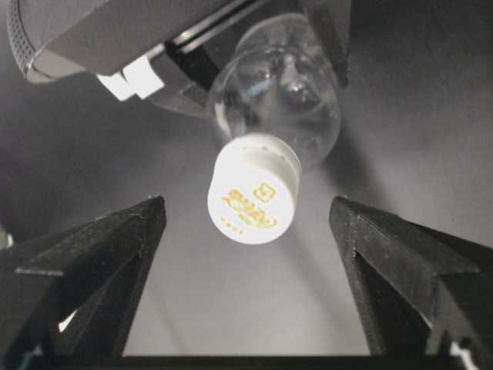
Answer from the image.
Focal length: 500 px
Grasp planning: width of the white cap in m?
0.031
